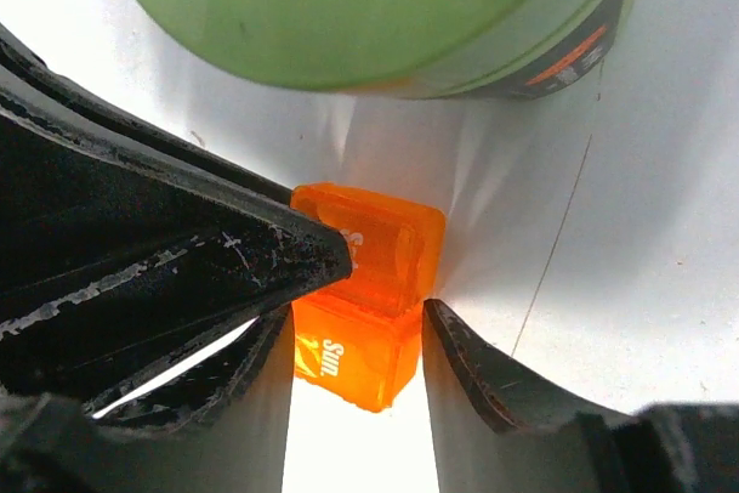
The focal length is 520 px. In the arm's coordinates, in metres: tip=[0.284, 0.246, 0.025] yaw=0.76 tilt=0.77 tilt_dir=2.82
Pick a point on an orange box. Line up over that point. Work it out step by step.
Orange box: at (359, 316)
Going straight down, the gripper lands at: (360, 311)
Offset right in the picture ≈ 0.003 m
Offset up in the picture ≈ 0.001 m
Picture right, in the arm's axes = (cos(yaw), sin(yaw)) = (cos(0.76), sin(0.76)) = (0.725, 0.689)
Picture up, in the arm's axes = (-sin(yaw), cos(yaw)) = (-0.689, 0.725)
Move = offset right · picture right + offset up · picture up = 0.003 · (0.725, 0.689) + 0.001 · (-0.689, 0.725) = (0.001, 0.003) m
New position = tip + move = (0.284, 0.246) + (0.001, 0.003) = (0.285, 0.249) m
Distance to move = √(0.001² + 0.003²) = 0.003 m
Lined up to begin with (within 0.02 m)? 0.003 < 0.02, so yes
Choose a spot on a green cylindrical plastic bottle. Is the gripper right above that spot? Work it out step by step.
Green cylindrical plastic bottle: at (256, 0)
Going straight down, the gripper lands at: (360, 311)
Offset right in the picture ≈ 0.034 m (as if seen from straight overhead; perspective puts the point's pixel left of the landing spot)
Offset up in the picture ≈ 0.060 m
Picture right, in the arm's axes = (cos(yaw), sin(yaw)) = (cos(0.76), sin(0.76)) = (0.725, 0.689)
Picture up, in the arm's axes = (-sin(yaw), cos(yaw)) = (-0.689, 0.725)
Move = offset right · picture right + offset up · picture up = 0.034 · (0.725, 0.689) + 0.060 · (-0.689, 0.725) = (-0.017, 0.067) m
New position = tip + move = (0.284, 0.246) + (-0.017, 0.067) = (0.267, 0.313) m
Distance to move = √((-0.017)² + 0.067²) = 0.069 m
Lined up (within 0.02 m)? 0.069 ≥ 0.02, so no
